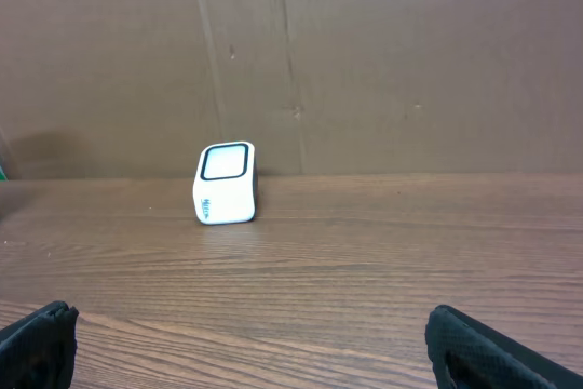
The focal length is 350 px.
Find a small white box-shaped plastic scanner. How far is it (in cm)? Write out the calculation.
Pixel: (226, 172)
Edge pixels: (194, 183), (256, 183)
Span in pixels = 256 − 194 = 62 px
Real span ≈ 9.2 cm
Distance from the camera = focal length × real span / span in pixels = 350 × 9.2 / 62 = 51.9 cm
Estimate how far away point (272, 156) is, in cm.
65.9
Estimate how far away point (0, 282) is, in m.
0.470
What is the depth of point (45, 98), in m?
0.784
